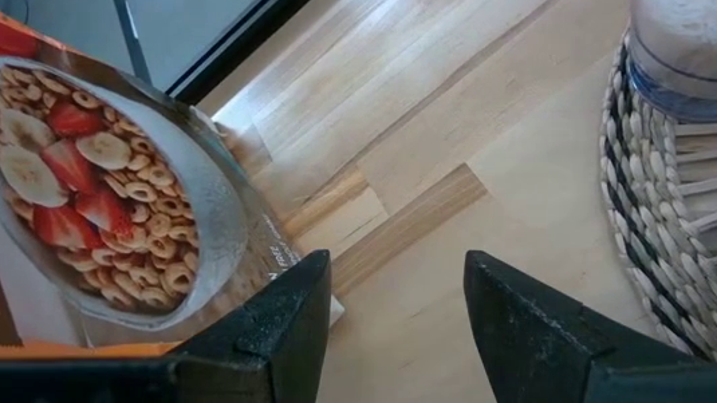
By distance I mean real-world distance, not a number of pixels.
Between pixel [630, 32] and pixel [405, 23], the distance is 5.5 inches.
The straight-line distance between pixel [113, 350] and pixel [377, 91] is 8.1 inches.
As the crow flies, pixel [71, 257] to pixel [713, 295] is 9.8 inches.
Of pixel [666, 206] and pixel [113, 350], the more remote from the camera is pixel [666, 206].
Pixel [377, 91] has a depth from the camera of 11.0 inches.
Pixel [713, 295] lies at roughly 6.9 inches from the camera.
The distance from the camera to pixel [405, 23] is 11.2 inches.
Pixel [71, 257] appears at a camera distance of 6.1 inches.
